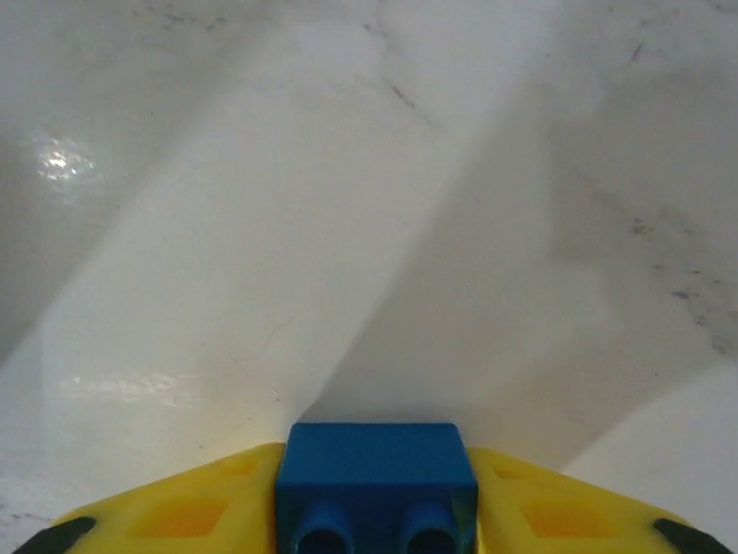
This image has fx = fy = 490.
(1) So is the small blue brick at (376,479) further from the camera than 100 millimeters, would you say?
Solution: No.
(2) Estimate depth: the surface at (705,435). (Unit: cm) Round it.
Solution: Somewhere near 9 centimeters.
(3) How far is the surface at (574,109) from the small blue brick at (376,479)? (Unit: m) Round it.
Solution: Around 0.07 meters.
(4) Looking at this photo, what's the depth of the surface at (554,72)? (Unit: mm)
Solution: The surface at (554,72) sits about 81 millimeters away.
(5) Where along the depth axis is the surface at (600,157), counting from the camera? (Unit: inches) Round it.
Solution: The depth is 3 inches.
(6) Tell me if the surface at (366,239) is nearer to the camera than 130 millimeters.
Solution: Yes.
